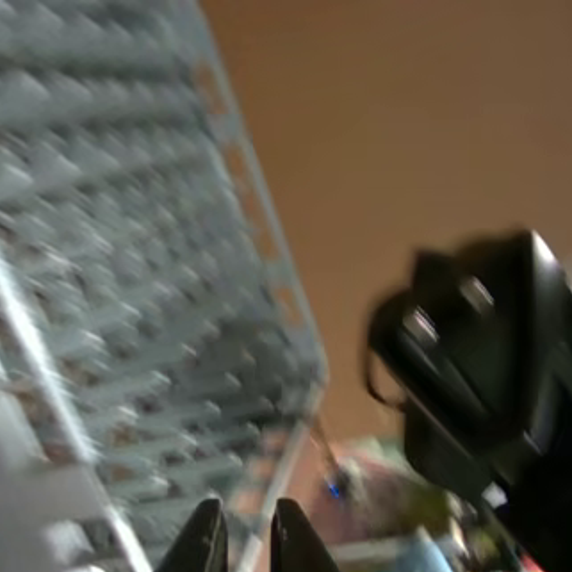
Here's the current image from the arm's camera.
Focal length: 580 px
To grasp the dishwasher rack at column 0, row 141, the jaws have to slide left.
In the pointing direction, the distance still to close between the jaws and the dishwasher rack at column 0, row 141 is 14.6 in.
